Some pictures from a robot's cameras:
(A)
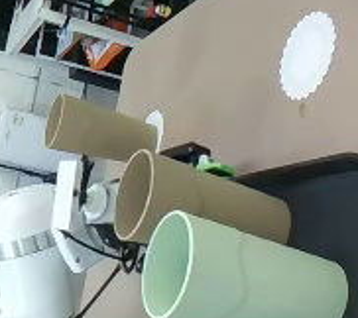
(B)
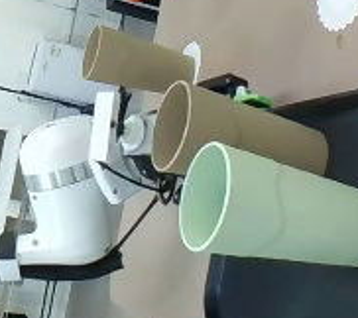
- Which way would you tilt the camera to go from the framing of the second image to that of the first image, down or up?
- Up.
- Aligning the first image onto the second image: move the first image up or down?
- Up.
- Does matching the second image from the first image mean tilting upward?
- No.
